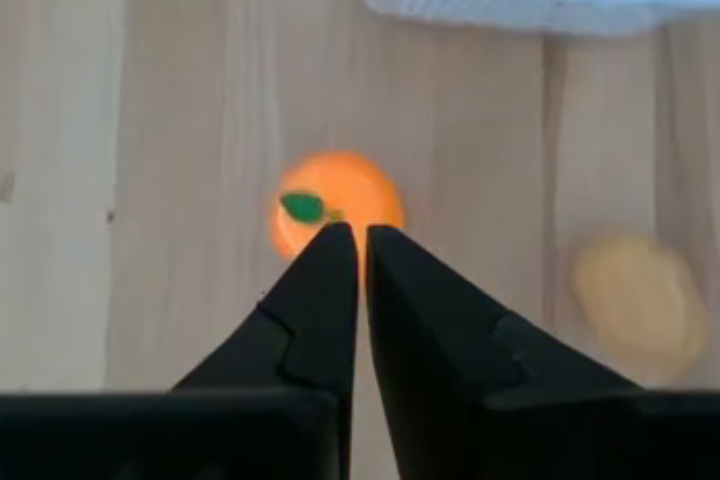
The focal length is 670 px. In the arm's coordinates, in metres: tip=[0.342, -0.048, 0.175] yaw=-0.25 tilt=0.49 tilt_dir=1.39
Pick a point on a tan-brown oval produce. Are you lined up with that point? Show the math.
Tan-brown oval produce: pixel (636, 290)
Going straight down, the gripper lands at: (344, 247)
Gap right in the picture: about 0.111 m
Gap up in the picture: about -0.018 m
Picture right, in the arm's axes = (cos(yaw), sin(yaw)) = (cos(-0.25), sin(-0.25)) = (0.969, -0.247)
Picture up, in the arm's axes = (-sin(yaw), cos(yaw)) = (0.247, 0.969)
Move = gap right * picture right + gap up * picture up = 0.111 * (0.969, -0.247) + (-0.018) * (0.247, 0.969) = (0.103, -0.045) m
Goal = tip + move = (0.342, -0.048) + (0.103, -0.045) = (0.445, -0.093) m
Distance to move = sqrt(0.103^2 + (-0.045)^2) = 0.112 m
Lined up (within 0.02 m)? 0.112 >= 0.02, so no
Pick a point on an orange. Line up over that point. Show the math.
Orange: pixel (336, 189)
Going straight down, the gripper lands at: (344, 247)
Gap right in the picture: about -0.004 m
Gap up in the picture: about 0.022 m
Picture right, in the arm's axes = (cos(yaw), sin(yaw)) = (cos(-0.25), sin(-0.25)) = (0.969, -0.247)
Picture up, in the arm's axes = (-sin(yaw), cos(yaw)) = (0.247, 0.969)
Move = gap right * picture right + gap up * picture up = -0.004 * (0.969, -0.247) + 0.022 * (0.247, 0.969) = (0.002, 0.022) m
Goal = tip + move = (0.342, -0.048) + (0.002, 0.022) = (0.344, -0.026) m
Distance to move = sqrt(0.002^2 + 0.022^2) = 0.022 m
Lined up already (within 0.02 m)? 0.022 >= 0.02, so no
